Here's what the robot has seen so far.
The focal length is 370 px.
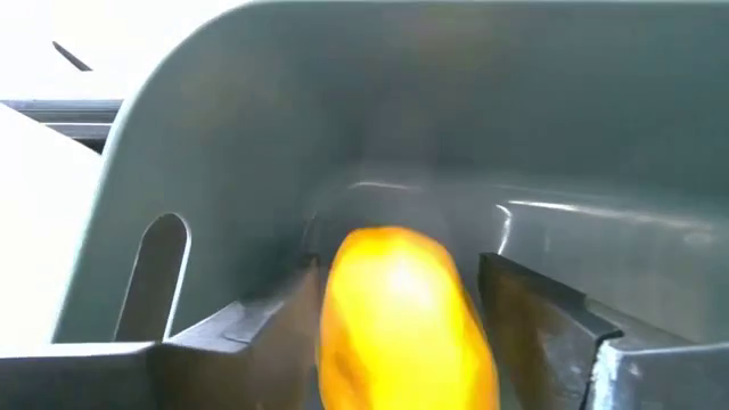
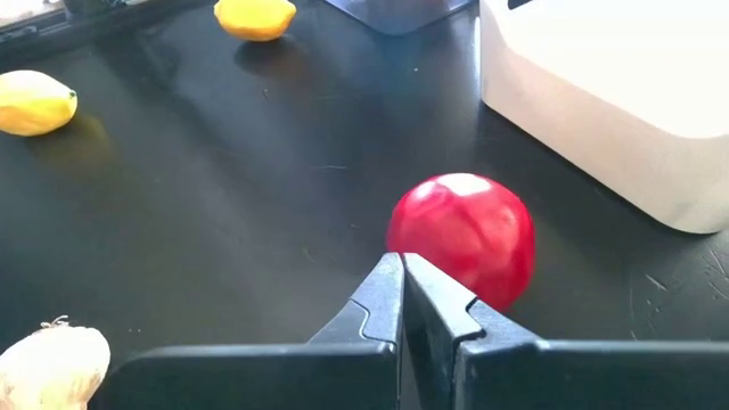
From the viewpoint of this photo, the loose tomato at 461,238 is 151 mm away.
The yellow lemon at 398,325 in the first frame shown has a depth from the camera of 95 mm.
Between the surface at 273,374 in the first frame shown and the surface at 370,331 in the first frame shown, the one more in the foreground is the surface at 273,374 in the first frame shown.
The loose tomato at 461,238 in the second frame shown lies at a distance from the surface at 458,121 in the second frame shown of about 152 mm.
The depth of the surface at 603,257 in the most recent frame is 200 mm.
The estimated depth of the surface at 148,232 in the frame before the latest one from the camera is 88 mm.
